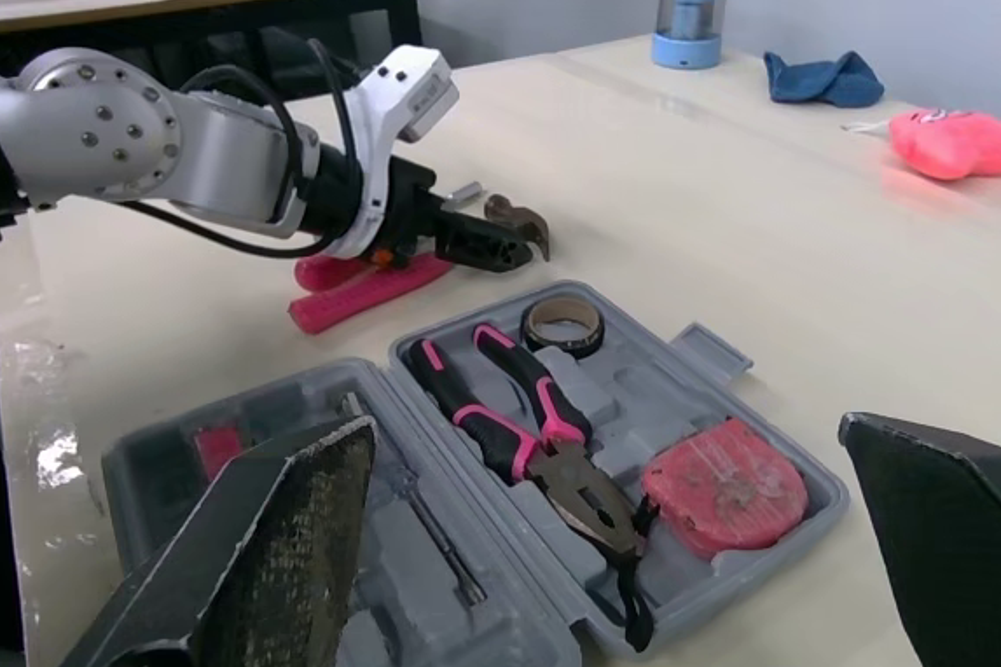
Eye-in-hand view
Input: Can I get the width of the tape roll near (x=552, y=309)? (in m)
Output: 0.042 meters
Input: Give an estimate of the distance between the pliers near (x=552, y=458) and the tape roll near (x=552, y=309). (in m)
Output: 0.108 meters
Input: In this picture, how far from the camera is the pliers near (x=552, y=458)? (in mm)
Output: 279 millimeters
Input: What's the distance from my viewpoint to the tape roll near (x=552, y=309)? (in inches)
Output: 14.2 inches
